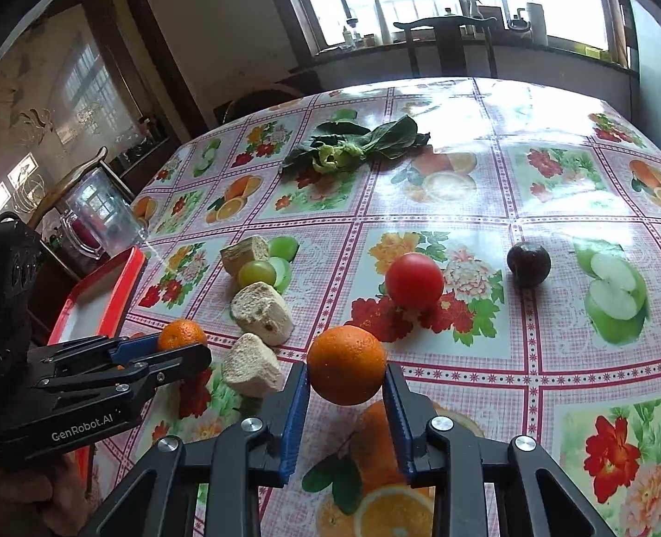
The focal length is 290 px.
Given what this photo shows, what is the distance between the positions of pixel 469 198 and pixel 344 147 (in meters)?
0.135

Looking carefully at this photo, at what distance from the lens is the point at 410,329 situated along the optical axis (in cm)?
15.2

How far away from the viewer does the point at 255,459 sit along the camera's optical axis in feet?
0.206

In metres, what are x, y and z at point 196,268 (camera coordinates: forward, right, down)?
(0.270, -0.137, -0.003)

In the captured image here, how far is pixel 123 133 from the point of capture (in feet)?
3.786

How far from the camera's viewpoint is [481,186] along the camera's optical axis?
0.212 m

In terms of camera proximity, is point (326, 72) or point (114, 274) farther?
point (326, 72)

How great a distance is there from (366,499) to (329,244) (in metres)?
0.177

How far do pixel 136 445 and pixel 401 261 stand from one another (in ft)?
0.752

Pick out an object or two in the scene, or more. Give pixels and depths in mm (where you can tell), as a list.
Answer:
- clear jug (98,224)
- dark plum (528,264): 134 mm
- green fruit (257,273): 197 mm
- tray (105,298)
- red tomato-like fruit (414,280): 145 mm

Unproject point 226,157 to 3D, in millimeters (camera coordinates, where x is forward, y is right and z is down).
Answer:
(425, -171, -186)

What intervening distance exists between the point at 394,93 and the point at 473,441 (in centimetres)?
42.8

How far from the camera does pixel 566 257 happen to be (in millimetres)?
139

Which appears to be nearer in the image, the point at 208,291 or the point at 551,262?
the point at 551,262

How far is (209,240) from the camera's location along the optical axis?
0.979ft

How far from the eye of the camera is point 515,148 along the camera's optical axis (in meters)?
0.223

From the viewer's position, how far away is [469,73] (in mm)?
963
